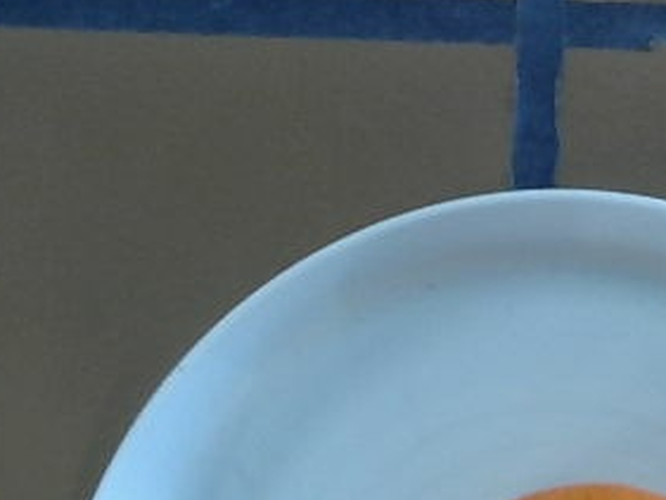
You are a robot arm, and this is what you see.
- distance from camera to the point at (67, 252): 24.0 centimeters
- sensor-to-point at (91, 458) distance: 23.9 centimeters
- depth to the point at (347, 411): 22.1 centimeters
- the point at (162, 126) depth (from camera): 23.6 centimeters
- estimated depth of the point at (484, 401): 21.7 centimeters
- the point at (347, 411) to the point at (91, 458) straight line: 5.6 centimeters
